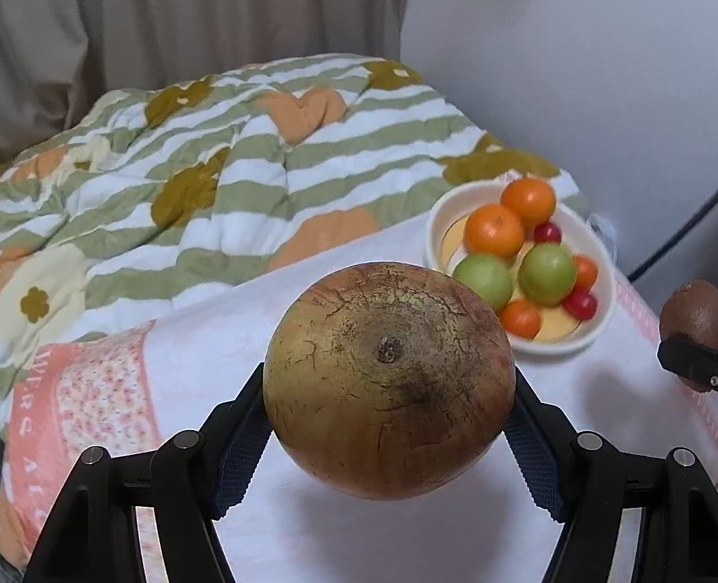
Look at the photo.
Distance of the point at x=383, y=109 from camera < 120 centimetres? Yes.
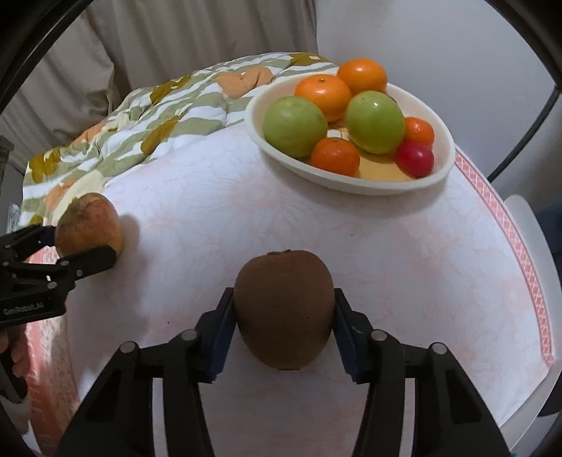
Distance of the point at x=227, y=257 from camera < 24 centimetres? Yes.
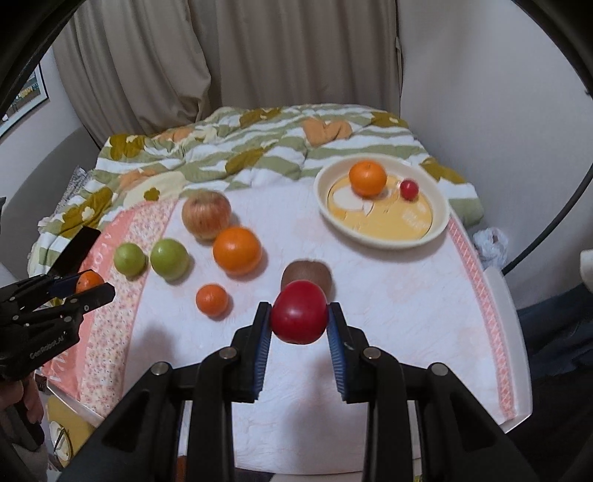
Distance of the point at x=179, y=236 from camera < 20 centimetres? No.
